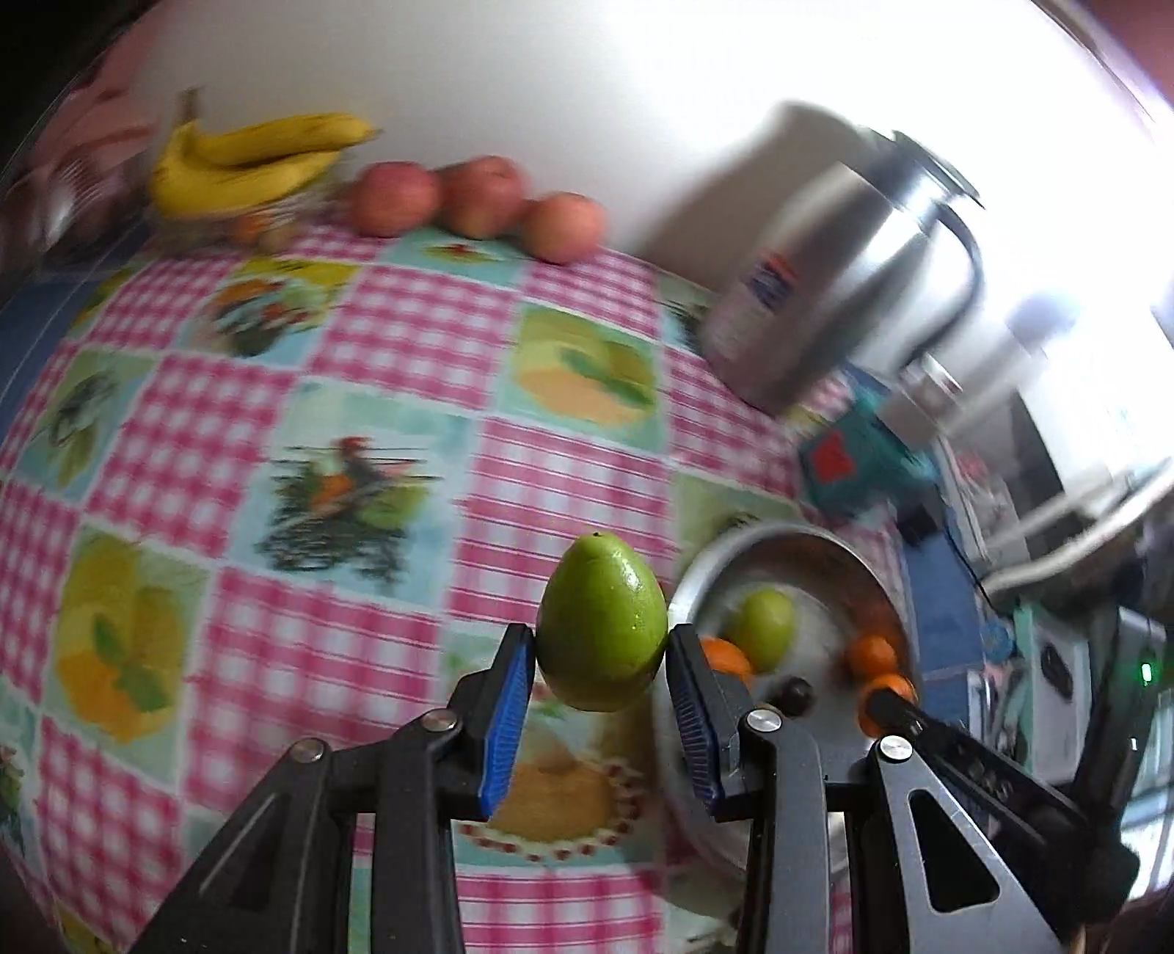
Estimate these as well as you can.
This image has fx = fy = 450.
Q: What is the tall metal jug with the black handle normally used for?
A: It is normally used for holding and pouring drinks or other liquids.
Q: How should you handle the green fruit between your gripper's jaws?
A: Hold it with gentle, steady pressure so that it neither bruises nor slips out.
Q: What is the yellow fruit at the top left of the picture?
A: A bunch of bananas
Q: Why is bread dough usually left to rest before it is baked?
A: Resting gives the yeast time to produce gas, which makes the dough rise and the bread lighter.
Q: From this photo, how wide is the green fruit @ [602, 624] in centimeters? Leave out the unit.
A: 3.3
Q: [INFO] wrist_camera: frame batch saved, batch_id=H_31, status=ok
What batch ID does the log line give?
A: H_31
